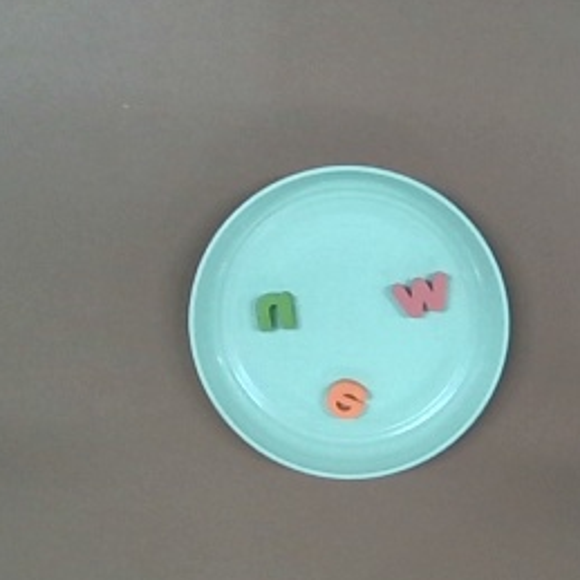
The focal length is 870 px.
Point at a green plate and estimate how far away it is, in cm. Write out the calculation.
Pixel: (330, 234)
Endpoints: (189, 323), (509, 323)
Span in pixels = 509 - 189 = 320 px
True span ~ 19.9 cm
Depth = focal length * true span / span in pixels = 870 * 19.9 / 320 = 54.1 cm
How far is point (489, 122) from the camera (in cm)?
53.7
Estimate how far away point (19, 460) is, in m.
0.58
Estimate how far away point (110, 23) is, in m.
0.53
